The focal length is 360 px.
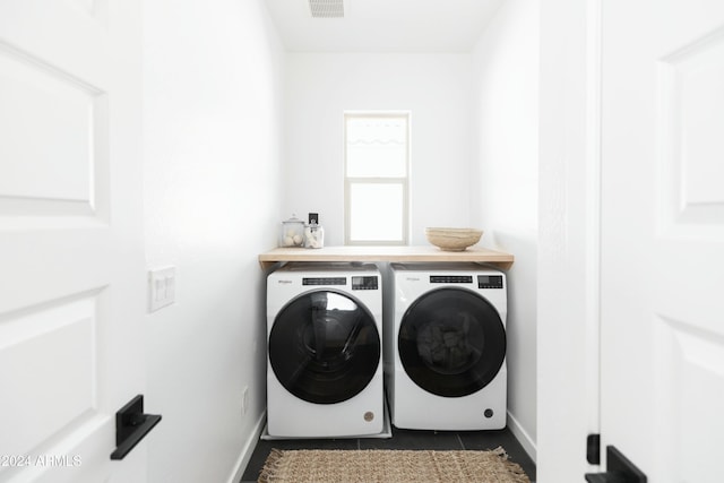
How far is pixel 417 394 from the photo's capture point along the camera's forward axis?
2.12 metres

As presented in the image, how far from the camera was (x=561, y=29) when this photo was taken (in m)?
0.76

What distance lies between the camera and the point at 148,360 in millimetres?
982

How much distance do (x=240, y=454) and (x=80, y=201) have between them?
1.68 metres

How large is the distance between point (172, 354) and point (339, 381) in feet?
3.73

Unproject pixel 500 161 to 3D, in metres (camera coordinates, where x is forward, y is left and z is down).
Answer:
(2.37, -0.92, -0.53)

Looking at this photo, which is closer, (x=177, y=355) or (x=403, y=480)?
(x=177, y=355)

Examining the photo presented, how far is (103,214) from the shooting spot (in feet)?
1.91

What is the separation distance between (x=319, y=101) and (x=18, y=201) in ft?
9.14

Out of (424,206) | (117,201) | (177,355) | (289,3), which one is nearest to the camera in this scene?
(117,201)

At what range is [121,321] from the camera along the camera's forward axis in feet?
2.07

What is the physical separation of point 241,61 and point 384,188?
1611mm

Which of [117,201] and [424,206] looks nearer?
[117,201]

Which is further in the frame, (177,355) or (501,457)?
(501,457)

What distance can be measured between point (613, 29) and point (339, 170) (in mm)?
2503

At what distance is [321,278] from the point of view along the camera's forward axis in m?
2.10

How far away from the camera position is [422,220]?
3.02 meters

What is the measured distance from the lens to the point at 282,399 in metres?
2.05

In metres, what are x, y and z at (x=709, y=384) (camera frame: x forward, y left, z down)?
(0.46, -0.45, 0.18)

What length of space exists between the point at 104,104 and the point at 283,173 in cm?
228

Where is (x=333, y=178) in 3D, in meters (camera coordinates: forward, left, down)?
(3.01, 0.24, -0.54)

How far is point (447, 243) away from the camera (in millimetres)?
2365

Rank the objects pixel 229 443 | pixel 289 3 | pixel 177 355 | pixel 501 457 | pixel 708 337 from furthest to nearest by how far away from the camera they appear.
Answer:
pixel 289 3, pixel 501 457, pixel 229 443, pixel 177 355, pixel 708 337
